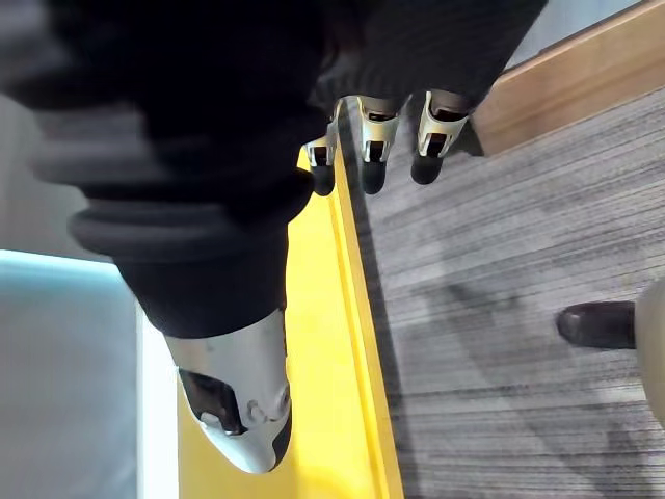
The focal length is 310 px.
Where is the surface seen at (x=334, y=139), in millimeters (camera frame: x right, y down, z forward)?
(4, -56, 145)

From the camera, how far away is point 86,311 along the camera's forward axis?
0.830 metres

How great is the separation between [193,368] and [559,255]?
24.88 inches

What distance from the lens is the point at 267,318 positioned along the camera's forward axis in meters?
0.073

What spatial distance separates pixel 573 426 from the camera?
0.490 meters

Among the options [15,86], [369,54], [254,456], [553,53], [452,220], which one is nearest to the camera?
[15,86]

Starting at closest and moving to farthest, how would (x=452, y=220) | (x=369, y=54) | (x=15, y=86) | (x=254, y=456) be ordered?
(x=15, y=86), (x=369, y=54), (x=254, y=456), (x=452, y=220)

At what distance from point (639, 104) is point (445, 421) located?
633 mm

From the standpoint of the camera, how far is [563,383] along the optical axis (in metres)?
0.505

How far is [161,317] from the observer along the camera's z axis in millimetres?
67

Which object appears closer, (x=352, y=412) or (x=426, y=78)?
(x=426, y=78)

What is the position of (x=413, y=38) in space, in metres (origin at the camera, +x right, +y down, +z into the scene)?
(0.017, -0.044, 0.062)

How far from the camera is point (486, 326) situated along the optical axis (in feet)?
1.891

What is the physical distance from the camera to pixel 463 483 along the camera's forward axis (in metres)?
0.554

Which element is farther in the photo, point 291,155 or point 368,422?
point 368,422

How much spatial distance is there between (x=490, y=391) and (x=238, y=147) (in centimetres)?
64.2

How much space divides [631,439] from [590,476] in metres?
0.082

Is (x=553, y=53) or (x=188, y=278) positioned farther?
(x=553, y=53)

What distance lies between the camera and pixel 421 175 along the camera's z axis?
17.3 cm

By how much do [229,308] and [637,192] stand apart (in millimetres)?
676

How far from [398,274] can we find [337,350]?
0.231 meters

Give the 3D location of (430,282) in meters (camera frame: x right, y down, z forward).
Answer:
(0.216, 0.042, 0.645)

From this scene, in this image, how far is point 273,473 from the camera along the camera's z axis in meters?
0.535
